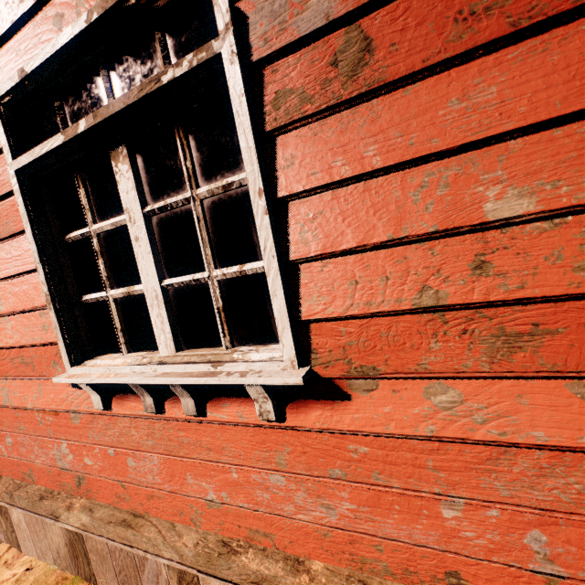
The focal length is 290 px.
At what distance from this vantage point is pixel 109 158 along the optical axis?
5.92 meters

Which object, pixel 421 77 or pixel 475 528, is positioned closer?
pixel 421 77

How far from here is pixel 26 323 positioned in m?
1.78

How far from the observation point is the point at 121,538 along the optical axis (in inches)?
63.3

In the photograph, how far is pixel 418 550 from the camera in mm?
1047

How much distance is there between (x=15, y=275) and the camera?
172 centimetres

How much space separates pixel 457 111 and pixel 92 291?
2.37 m

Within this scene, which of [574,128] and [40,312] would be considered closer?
[574,128]

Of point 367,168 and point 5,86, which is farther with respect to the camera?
point 5,86

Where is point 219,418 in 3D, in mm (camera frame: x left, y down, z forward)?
(319, 551, 1283)

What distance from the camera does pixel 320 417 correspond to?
1.09m

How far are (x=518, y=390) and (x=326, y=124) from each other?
965 millimetres

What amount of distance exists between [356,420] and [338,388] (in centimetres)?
12

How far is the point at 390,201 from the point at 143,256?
1.10m

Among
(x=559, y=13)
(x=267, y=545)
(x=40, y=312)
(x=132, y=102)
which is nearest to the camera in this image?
(x=559, y=13)

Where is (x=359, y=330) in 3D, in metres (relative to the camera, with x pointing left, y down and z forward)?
(-0.23, 0.13, 0.98)

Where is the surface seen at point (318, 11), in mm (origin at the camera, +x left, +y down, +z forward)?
(-75, -811, 844)

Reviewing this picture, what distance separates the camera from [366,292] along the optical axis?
0.94 m

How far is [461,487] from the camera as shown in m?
0.93

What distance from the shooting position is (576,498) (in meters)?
0.82

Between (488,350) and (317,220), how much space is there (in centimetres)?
64

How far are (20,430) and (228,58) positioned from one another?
2.66 metres

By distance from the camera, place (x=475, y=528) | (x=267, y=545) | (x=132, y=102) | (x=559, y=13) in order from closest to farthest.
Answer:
(x=559, y=13) < (x=475, y=528) < (x=132, y=102) < (x=267, y=545)
